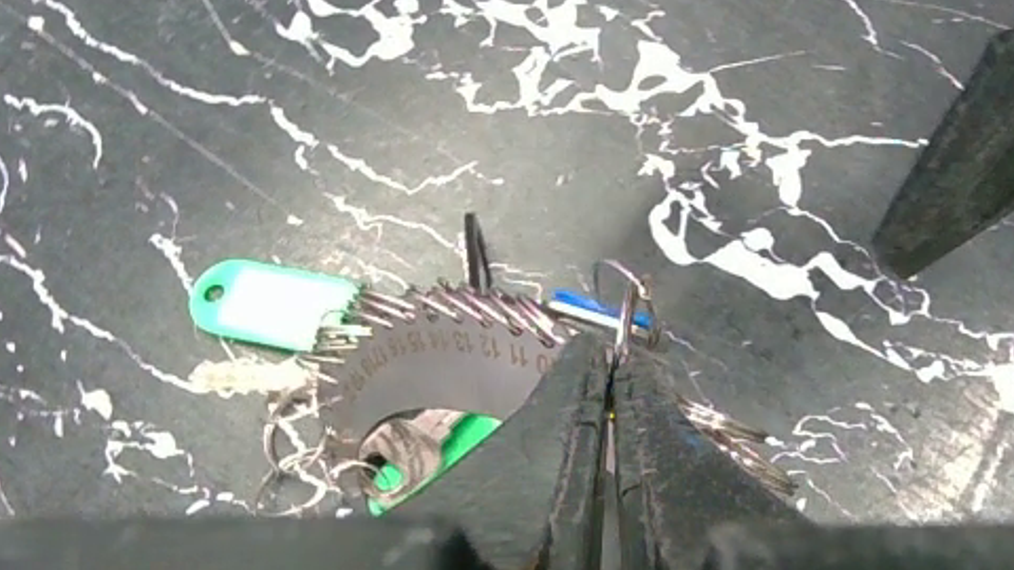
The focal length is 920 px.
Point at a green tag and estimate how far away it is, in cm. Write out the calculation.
Position in the image: (256, 302)
Endpoints: (264, 344), (279, 267)
Span in pixels = √((279 - 264)² + (344 - 267)²) = 78 px
Physical span ≈ 2.2 cm
Distance from the camera = focal length · physical span / span in pixels = 920 · 2.2 / 78 = 25.9 cm
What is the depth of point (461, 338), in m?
0.18
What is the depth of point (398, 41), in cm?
28.4
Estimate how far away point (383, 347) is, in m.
0.19
